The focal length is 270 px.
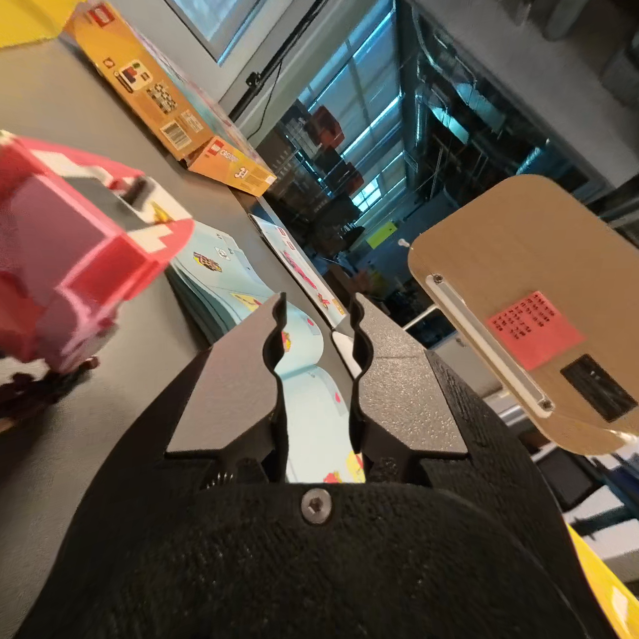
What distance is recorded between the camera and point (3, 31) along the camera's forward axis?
200 mm

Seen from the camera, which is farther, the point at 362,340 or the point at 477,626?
the point at 362,340

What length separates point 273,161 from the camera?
11.414 ft

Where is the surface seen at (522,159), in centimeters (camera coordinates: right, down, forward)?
(265.8, -210.0, 351.3)

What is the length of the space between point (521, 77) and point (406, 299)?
270.3 centimetres

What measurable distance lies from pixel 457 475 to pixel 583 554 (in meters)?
0.408

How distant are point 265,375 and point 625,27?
11.873ft

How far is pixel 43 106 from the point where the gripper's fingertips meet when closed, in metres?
0.276

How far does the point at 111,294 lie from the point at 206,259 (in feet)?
0.675

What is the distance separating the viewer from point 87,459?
4.01 inches

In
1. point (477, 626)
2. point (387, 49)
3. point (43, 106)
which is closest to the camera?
point (477, 626)

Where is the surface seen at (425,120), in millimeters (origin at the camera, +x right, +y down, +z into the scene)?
(1802, -3381, 4558)

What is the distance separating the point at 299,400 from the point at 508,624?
18.4cm

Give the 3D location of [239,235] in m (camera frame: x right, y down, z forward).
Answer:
(-0.109, -0.114, 0.365)

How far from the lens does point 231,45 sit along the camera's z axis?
2.614 m

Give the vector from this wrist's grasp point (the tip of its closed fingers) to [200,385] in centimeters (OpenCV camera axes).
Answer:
(-3.6, 3.3, -7.2)

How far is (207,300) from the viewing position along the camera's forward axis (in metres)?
0.191

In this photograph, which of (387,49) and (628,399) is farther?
(387,49)

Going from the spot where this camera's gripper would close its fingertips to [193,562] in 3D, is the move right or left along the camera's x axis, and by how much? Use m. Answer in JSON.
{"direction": "left", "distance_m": 0.020}

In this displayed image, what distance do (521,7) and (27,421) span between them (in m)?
3.484

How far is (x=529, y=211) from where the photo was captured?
37.8cm

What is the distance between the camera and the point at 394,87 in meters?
4.578

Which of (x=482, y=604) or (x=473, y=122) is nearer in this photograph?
(x=482, y=604)

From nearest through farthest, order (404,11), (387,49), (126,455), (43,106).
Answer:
(126,455)
(43,106)
(404,11)
(387,49)

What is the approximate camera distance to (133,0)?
2020mm

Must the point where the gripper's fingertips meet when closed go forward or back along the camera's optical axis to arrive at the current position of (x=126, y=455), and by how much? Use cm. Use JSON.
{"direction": "back", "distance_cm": 9.1}

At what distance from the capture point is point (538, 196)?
38.1 cm
